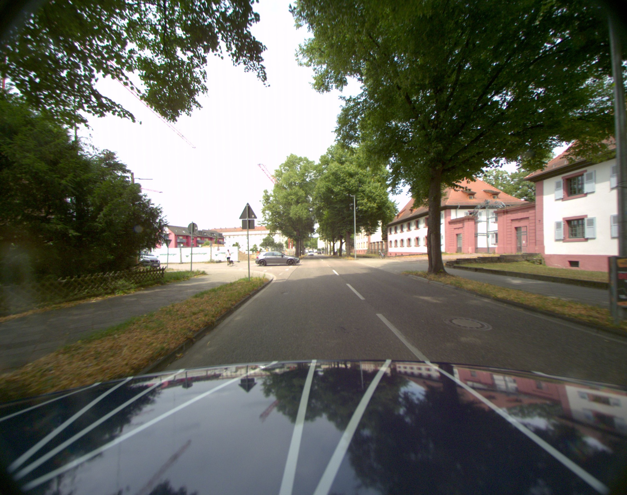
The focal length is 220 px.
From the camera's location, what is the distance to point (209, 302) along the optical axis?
6.58 metres

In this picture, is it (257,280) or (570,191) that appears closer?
(257,280)

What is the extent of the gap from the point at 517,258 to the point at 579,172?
6.67m

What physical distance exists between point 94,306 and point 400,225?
46.3 m

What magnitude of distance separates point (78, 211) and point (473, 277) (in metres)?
15.4

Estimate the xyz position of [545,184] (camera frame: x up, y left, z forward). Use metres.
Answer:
(5.04, -17.88, 17.03)

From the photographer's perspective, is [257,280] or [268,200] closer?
[257,280]

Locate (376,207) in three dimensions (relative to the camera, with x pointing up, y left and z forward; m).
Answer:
(5.97, -8.65, 30.75)

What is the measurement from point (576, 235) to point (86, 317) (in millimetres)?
26268

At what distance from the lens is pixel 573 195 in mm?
15297

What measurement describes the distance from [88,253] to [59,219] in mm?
1234

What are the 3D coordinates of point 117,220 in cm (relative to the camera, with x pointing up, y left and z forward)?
(98, 656, 731)

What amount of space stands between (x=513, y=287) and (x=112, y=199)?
14066 millimetres

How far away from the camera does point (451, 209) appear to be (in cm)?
2923

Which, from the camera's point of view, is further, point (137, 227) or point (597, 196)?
point (597, 196)

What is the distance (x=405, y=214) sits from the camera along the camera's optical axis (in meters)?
43.5

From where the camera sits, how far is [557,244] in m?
16.3

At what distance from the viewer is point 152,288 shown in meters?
8.72

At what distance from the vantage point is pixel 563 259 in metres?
15.8

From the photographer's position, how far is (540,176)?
17186 millimetres

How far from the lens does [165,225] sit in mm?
9917

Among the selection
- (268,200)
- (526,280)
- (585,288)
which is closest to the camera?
(585,288)

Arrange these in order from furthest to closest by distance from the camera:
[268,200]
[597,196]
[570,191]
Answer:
[268,200] → [570,191] → [597,196]
